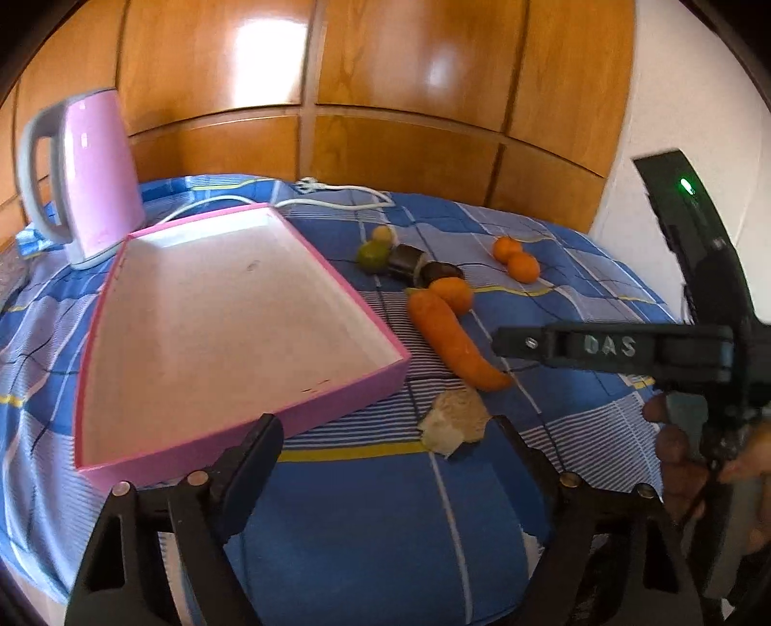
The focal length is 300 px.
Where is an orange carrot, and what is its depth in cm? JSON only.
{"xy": [432, 316], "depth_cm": 20.8}
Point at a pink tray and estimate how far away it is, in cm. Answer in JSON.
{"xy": [220, 322], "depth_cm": 19.8}
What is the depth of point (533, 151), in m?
0.494
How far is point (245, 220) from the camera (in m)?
0.309
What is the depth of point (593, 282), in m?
0.377
